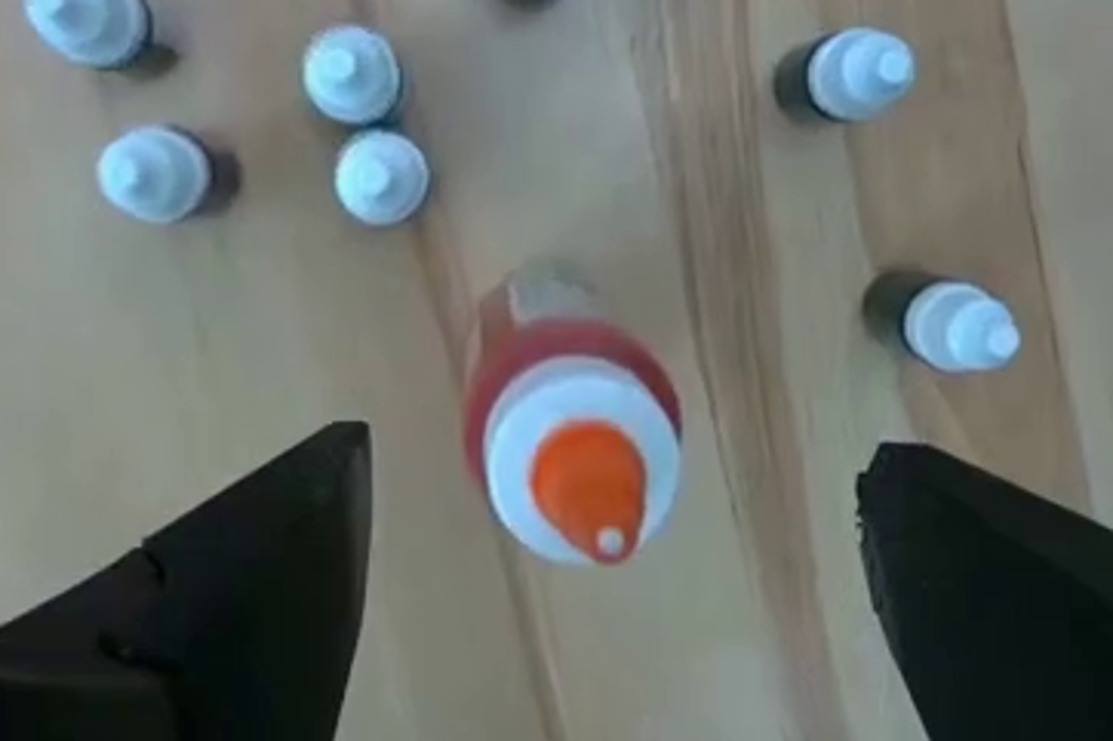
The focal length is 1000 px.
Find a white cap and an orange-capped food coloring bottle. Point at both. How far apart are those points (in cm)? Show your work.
White cap: at (963, 333), depth ≈ 19.4 cm
Orange-capped food coloring bottle: at (573, 401), depth ≈ 13.3 cm
Gap across the image ≈ 7.9 cm
Depth gap = 19.4 − 13.3 = 6.1 cm
Straight-line distance = √(gap across the image² + depth gap²) = √(7.9² + 6.1²) = 10.0 cm
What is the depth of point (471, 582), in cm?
23.8
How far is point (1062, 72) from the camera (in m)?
0.23
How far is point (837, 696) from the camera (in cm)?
25.1
